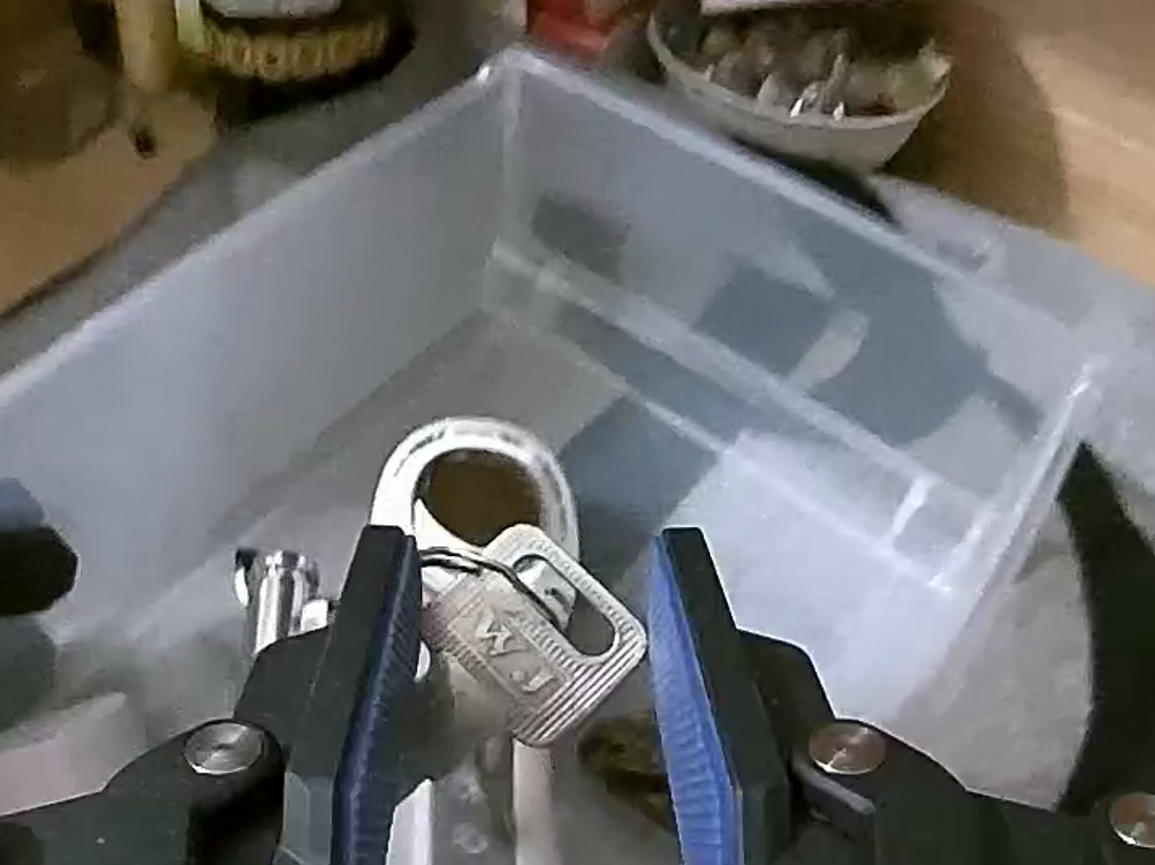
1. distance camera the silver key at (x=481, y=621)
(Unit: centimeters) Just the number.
11.7
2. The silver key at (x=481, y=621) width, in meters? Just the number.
0.023
